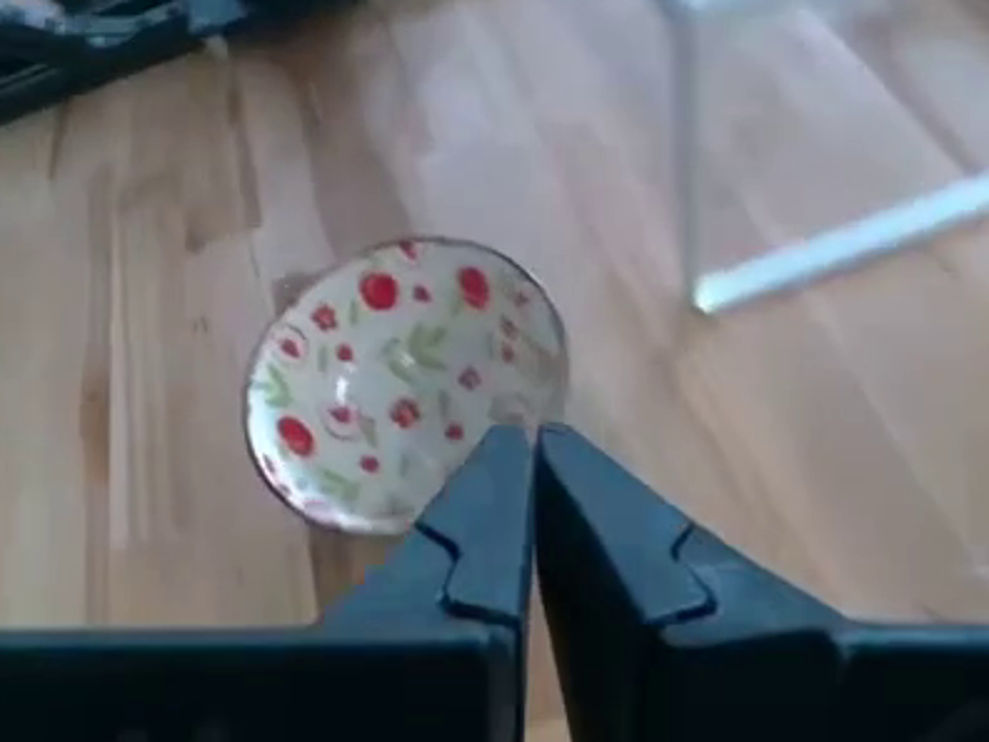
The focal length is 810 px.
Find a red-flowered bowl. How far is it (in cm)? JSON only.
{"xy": [413, 351], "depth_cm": 33.3}
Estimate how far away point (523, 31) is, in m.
0.467
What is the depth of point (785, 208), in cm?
35.7
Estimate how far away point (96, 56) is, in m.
0.523
